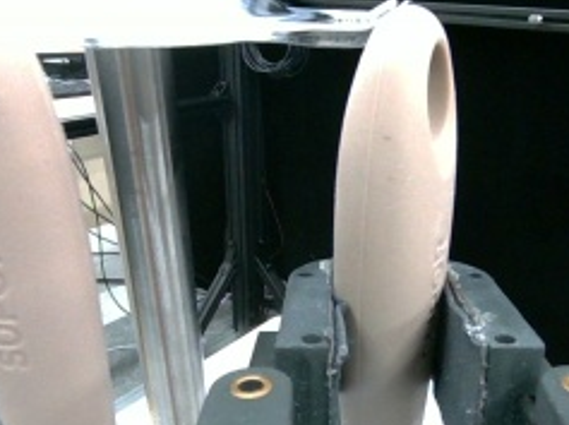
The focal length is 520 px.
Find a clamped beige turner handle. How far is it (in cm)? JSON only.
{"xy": [387, 219], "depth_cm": 8.6}
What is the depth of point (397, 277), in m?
0.09
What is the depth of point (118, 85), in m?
0.11
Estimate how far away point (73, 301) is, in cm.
8.2
